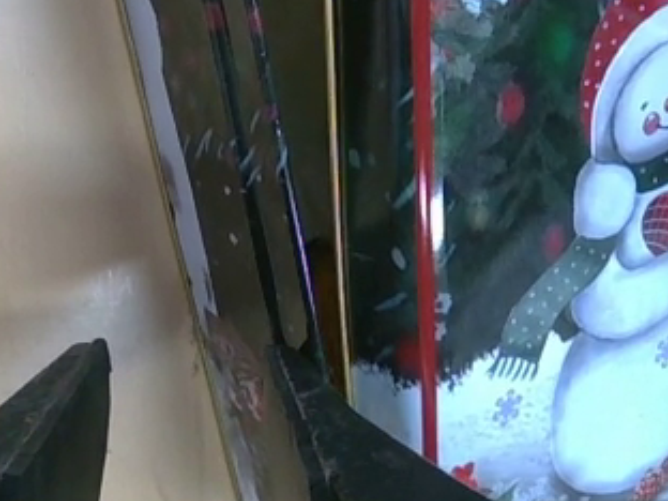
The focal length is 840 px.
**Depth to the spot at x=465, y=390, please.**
139 mm

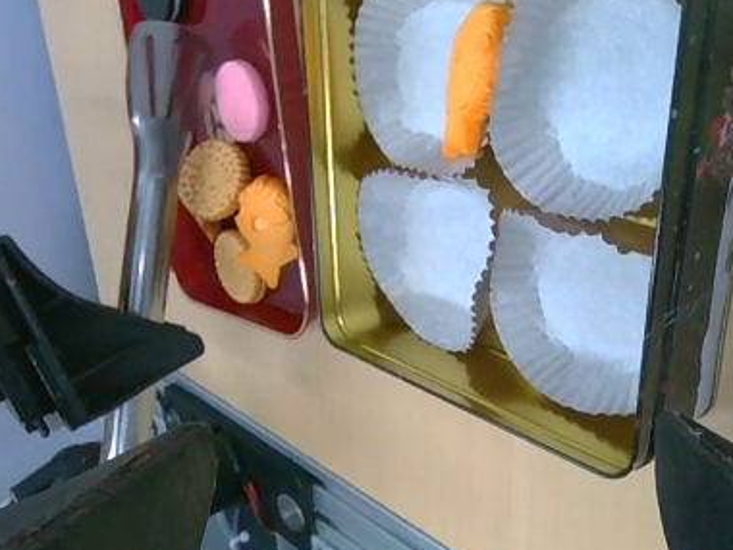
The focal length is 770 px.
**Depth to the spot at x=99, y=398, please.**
397 mm

